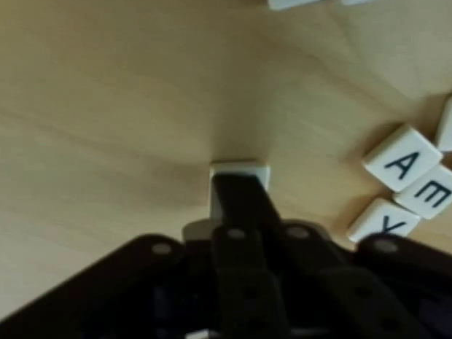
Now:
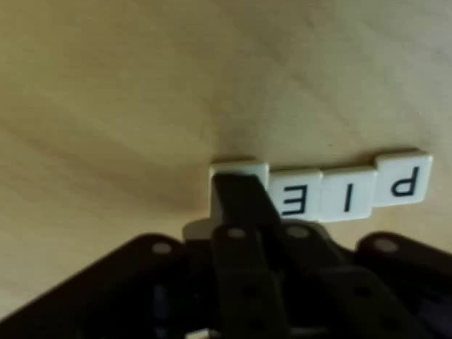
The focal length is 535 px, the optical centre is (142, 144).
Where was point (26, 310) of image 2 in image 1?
on the gripper
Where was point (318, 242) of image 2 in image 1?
on the gripper
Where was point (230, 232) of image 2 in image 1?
on the gripper
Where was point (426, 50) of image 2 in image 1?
out of view
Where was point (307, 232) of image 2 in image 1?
on the gripper
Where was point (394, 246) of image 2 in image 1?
on the gripper
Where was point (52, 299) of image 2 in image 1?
on the gripper
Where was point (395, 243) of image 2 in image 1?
on the gripper
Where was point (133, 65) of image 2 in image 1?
out of view
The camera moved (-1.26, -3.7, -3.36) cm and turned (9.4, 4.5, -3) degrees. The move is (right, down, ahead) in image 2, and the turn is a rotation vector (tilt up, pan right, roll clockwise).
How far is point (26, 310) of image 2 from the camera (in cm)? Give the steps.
In image 1: it moves with the camera, so can't triangulate
Depth ~ 9.9 cm
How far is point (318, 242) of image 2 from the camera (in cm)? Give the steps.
In image 1: it moves with the camera, so can't triangulate
Depth ~ 12.4 cm
